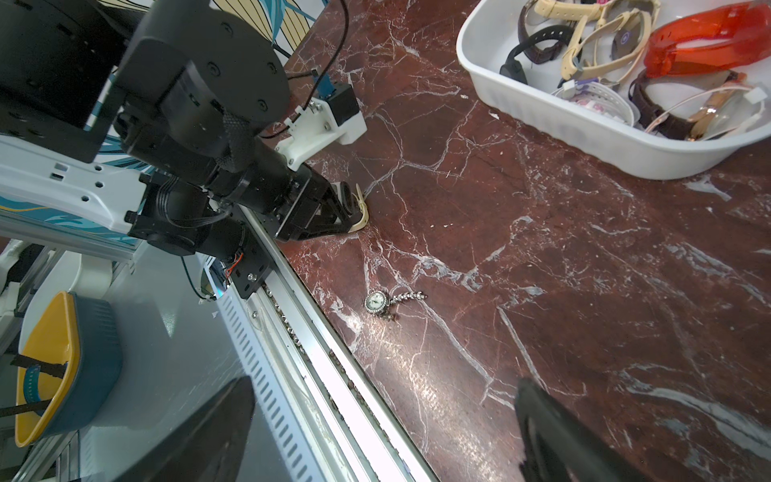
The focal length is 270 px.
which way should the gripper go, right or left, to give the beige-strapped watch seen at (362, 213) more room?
right
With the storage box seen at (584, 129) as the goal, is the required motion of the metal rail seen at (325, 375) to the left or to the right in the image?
right
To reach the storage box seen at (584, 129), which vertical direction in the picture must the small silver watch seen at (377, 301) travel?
up
